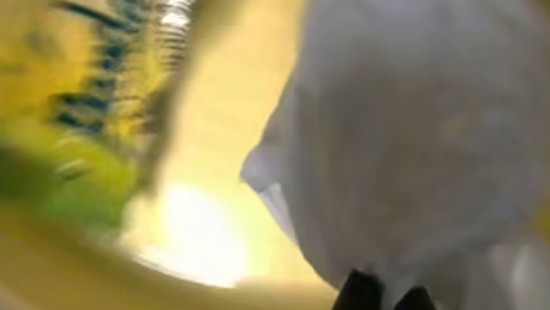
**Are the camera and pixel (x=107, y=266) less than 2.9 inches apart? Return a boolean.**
False

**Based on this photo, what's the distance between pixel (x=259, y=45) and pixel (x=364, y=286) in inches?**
Roughly 2.4 inches.

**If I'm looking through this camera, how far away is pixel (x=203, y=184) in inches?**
About 5.3 inches from the camera.

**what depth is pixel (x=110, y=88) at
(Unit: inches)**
Approximately 5.2 inches.

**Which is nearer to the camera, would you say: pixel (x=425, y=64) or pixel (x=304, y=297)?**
Pixel (x=425, y=64) is closer.

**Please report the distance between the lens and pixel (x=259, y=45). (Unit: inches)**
Approximately 4.9 inches.

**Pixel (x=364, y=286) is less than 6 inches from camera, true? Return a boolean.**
True

